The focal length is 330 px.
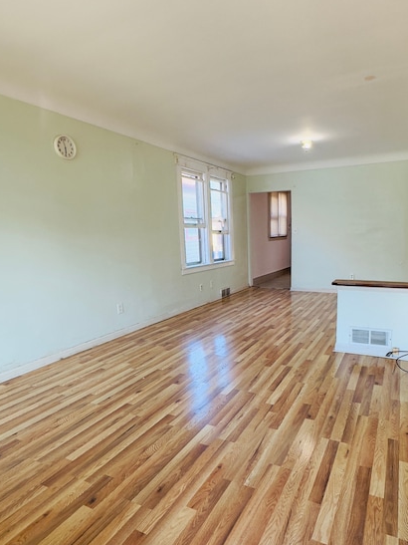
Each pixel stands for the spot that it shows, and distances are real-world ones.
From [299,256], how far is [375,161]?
2239 mm

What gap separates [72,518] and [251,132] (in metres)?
4.38

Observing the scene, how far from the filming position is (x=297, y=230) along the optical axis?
21.8 ft

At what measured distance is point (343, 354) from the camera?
10.7 feet

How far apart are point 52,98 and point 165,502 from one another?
142 inches

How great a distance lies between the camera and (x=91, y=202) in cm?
393

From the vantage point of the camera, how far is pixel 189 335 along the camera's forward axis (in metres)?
4.23

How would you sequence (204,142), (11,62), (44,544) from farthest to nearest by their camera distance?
(204,142) → (11,62) → (44,544)

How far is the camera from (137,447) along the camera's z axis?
203 centimetres

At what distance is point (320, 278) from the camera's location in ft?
21.4

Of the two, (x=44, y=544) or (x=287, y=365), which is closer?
(x=44, y=544)

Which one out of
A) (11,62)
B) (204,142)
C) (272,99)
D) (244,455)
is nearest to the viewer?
(244,455)

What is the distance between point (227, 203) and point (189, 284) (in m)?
1.97

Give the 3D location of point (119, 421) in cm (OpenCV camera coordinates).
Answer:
(-57, 105, 235)

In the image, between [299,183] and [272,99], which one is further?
[299,183]

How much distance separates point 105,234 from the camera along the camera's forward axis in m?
4.12

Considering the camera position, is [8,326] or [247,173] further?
[247,173]

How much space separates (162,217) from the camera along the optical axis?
16.3 ft

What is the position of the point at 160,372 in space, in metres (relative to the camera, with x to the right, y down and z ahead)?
(-0.38, 0.95, 3.14)

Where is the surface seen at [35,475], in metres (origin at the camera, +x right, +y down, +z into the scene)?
(-0.91, 1.13, 1.89)

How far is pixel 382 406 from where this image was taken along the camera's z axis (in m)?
2.24

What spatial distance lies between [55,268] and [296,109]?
3.10m

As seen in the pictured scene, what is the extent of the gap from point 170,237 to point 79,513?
3.93 metres
